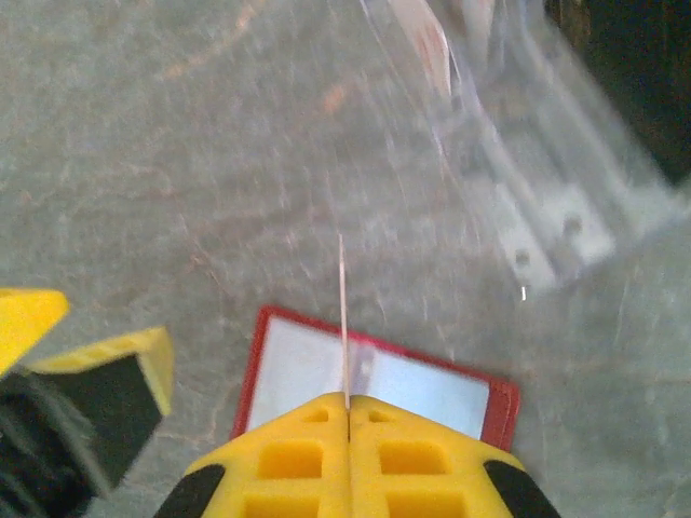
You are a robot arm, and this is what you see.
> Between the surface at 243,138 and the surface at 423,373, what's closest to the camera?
surface at 423,373
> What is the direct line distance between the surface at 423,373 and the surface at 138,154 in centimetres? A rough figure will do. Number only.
30
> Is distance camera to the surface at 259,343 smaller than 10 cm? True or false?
False.
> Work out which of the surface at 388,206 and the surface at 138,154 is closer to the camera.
surface at 388,206
